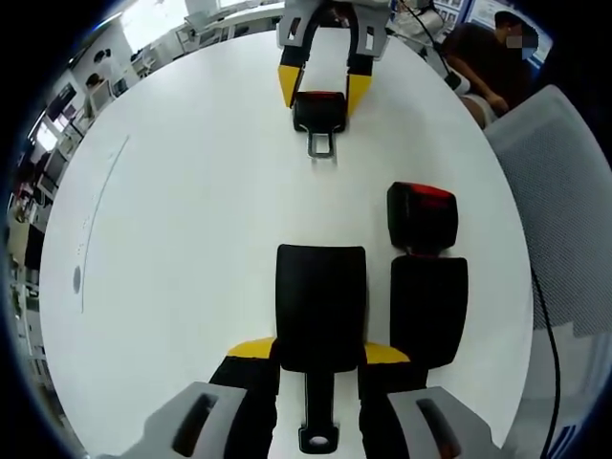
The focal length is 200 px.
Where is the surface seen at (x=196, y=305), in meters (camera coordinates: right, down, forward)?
(-0.091, 0.047, 0.132)

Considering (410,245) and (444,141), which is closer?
(410,245)

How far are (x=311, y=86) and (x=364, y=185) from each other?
15.8 cm

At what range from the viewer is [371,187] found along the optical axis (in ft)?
0.506

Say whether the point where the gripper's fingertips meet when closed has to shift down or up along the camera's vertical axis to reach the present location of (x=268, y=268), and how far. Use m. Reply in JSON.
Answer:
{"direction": "up", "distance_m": 0.042}

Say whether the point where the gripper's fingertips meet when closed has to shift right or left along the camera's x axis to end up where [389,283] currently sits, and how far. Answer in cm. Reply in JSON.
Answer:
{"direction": "right", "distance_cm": 5.0}

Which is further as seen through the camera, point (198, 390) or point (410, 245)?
point (410, 245)

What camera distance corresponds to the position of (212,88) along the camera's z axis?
20.3cm

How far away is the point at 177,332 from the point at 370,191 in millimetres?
196

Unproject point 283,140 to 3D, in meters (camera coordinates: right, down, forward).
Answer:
(-0.029, -0.097, 0.168)

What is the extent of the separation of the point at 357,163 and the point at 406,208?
6.4 centimetres

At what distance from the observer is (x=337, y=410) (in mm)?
112

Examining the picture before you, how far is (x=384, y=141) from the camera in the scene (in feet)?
0.549

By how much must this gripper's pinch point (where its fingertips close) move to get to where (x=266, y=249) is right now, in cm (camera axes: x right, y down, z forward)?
(-3.8, -5.5, 2.7)

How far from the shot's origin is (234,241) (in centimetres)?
14.4

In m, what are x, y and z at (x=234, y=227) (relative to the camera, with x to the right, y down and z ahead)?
(-0.062, -0.014, 0.147)

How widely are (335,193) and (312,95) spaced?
10.6 centimetres

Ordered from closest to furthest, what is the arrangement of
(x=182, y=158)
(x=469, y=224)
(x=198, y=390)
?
1. (x=198, y=390)
2. (x=469, y=224)
3. (x=182, y=158)

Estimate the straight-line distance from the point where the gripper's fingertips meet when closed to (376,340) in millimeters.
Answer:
41

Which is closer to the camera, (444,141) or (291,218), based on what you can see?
(291,218)

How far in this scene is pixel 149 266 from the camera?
0.139 metres

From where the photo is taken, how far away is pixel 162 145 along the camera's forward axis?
176mm

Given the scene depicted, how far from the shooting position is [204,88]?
0.206 m

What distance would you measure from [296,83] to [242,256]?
0.168 m

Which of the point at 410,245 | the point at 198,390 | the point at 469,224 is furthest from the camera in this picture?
the point at 469,224

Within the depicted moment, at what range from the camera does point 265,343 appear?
9.5 centimetres

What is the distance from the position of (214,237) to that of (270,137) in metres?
0.106
